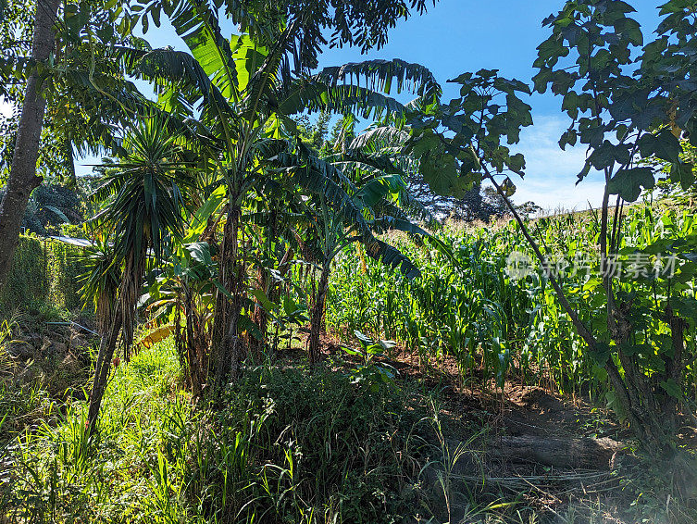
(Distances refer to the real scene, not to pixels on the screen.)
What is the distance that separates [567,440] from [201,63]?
5218 mm

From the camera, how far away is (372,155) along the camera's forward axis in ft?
20.7

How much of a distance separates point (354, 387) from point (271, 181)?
7.35 feet

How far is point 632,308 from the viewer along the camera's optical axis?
2.73 m

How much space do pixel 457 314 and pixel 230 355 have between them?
102 inches

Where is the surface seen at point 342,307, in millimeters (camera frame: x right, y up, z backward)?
(-119, -829, -7576)

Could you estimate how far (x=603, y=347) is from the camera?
104 inches

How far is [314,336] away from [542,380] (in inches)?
102

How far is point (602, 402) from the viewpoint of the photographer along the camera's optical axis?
3960mm

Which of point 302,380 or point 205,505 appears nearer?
point 205,505

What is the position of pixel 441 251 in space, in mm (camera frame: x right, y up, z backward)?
(1231, 140, -5551)

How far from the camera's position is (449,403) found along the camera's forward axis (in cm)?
432

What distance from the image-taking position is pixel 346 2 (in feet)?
11.1

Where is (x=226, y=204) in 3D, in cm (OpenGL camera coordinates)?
(-134, 63, -458)

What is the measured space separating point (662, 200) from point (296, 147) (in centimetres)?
476

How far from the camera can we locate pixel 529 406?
420 centimetres

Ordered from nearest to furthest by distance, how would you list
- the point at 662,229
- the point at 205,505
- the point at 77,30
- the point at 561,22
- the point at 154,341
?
the point at 77,30 < the point at 561,22 < the point at 205,505 < the point at 662,229 < the point at 154,341

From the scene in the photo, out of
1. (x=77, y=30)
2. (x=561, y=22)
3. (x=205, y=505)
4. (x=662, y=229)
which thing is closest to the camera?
(x=77, y=30)

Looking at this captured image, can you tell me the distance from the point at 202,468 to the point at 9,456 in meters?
1.35

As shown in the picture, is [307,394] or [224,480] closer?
[224,480]

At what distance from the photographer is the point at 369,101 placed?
504 cm

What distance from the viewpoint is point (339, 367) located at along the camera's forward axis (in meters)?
4.89

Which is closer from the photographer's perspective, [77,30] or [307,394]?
[77,30]
